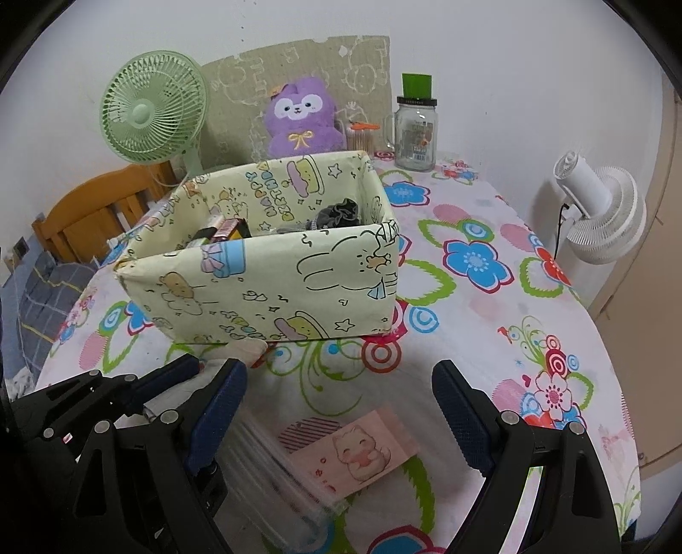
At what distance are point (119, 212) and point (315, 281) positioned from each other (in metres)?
0.866

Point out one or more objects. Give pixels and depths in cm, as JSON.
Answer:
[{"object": "pink cat card", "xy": [353, 451], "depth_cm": 13.4}, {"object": "box", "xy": [273, 285], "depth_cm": 14.7}, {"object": "flowered table", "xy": [477, 264], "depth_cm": 24.8}]

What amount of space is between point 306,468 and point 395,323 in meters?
0.129

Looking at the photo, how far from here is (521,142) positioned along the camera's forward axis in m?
0.464

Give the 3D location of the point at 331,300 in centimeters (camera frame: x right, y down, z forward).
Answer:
(-0.5, 0.5, 16.0)

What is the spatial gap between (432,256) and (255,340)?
18.9cm

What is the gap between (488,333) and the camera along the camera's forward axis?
0.623ft

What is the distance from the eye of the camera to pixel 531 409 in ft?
0.454

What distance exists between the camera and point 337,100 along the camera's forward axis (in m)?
0.450

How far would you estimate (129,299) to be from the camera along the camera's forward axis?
0.848 ft

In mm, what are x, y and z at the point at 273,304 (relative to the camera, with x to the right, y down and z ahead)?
(-40, 8, 160)

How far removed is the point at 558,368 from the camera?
0.155 meters

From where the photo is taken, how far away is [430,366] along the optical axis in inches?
7.00

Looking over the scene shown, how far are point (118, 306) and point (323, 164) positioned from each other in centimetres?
30.8

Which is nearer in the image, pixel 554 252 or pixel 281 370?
pixel 281 370

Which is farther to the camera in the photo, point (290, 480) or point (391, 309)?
point (391, 309)

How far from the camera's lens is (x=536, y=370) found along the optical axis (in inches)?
6.23

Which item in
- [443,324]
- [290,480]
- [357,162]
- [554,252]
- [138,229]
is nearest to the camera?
[290,480]
